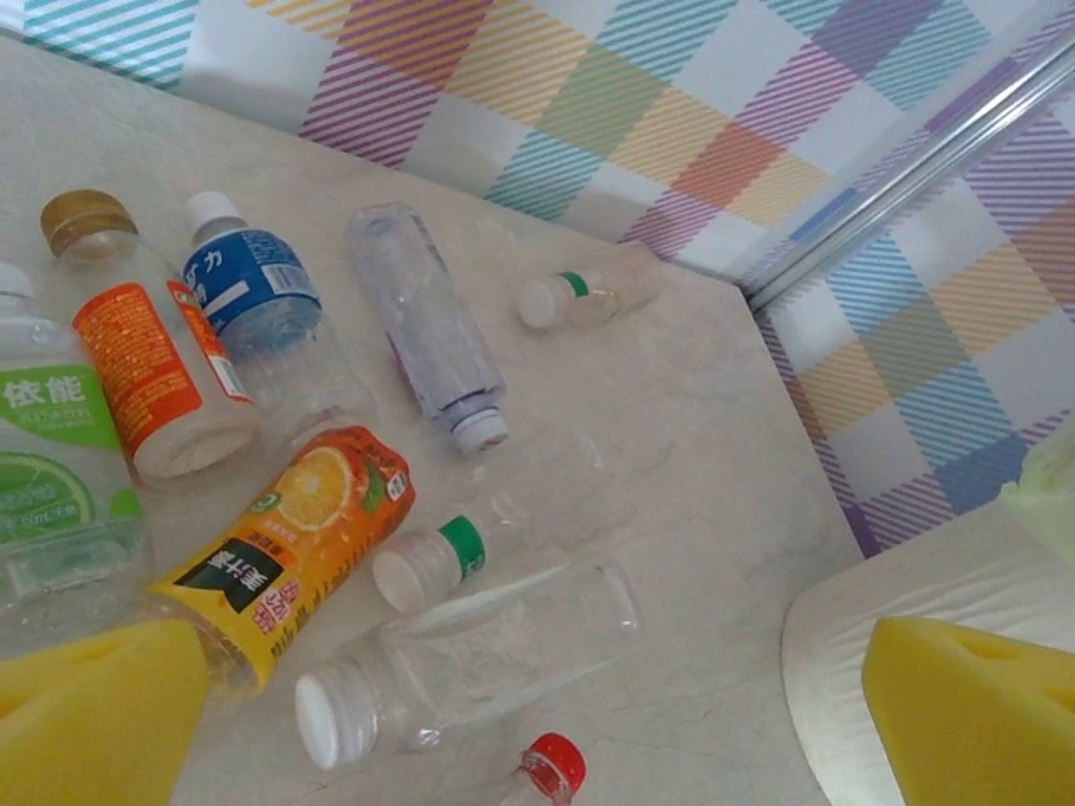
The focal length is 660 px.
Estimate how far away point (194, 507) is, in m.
0.326
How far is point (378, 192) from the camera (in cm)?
53.1
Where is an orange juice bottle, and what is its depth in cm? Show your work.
Pixel: (286, 538)
Opposite edges: (216, 628), (384, 445)
Size in the image = √((384 - 216)² + (628 - 445)²) = 248 px
Real size ≈ 11.6 cm
Depth = focal length · real size / size in the image = 660 · 11.6 / 248 = 30.9 cm
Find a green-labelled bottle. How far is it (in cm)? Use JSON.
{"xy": [41, 469], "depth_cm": 24.6}
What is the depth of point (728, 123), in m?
0.618
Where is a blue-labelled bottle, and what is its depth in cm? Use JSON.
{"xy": [252, 294], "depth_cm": 33.9}
